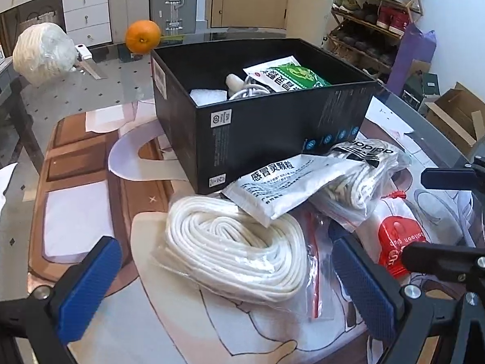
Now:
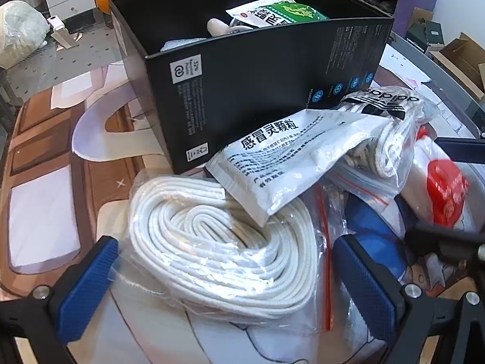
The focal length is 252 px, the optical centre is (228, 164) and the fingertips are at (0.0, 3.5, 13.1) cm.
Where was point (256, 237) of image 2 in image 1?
[260, 241]
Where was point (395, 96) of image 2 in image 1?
[374, 148]
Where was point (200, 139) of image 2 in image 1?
[220, 170]
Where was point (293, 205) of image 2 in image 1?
[288, 221]
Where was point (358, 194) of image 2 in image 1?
[336, 218]
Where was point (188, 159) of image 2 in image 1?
[210, 185]
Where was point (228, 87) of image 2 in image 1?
[246, 134]
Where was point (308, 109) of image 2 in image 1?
[303, 154]
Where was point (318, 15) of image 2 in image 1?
[317, 78]
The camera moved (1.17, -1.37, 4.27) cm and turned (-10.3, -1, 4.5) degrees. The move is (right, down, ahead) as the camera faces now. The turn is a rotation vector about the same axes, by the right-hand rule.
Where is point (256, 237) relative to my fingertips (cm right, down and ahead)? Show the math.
Same point in image 1: (260, 241)
Lens distortion: small
Without the rotation = (260, 241) rotated by (10.3, 1, -4.5) degrees = (267, 191)
Shift in y = 191 - 237 = -46 px
Pixels from centre = 191 - 164 = 27 px
Depth = (focal length * move down - pixels from centre * move ahead) / shift = (252 * (-1.37) - 27 * 4.27) / (-46) = (-345.24 - 115.29) / (-46) = -460.53 / (-46) = 10.0 cm
Right of the camera = (x - centre x) * depth / focal length = (256 - 228) * 10.0 / 252 = 1.1 cm
Down from the camera = (y - centre y) * depth / focal length = (237 - 164) * 10.0 / 252 = 2.9 cm
Offset = (right, down, depth) - fingertips = (1.1, 2.9, 10.0) - (0.0, 3.5, 13.1) = (1.1, -0.6, -3.1) cm
If I closed now, would that point be between the fingertips? maybe
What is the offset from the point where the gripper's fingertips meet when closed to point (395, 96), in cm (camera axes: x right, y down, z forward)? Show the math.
Same point in image 1: (374, 148)
Lens distortion: too large to triangulate
Estimated depth: about 13.9 cm
Right of the camera: about 11.3 cm
Down from the camera: about -4.6 cm
Offset = (right, down, depth) - fingertips = (11.3, -4.6, 13.9) - (0.0, 3.5, 13.1) = (11.3, -8.1, 0.8) cm
If I closed now, would that point be between the fingertips? no
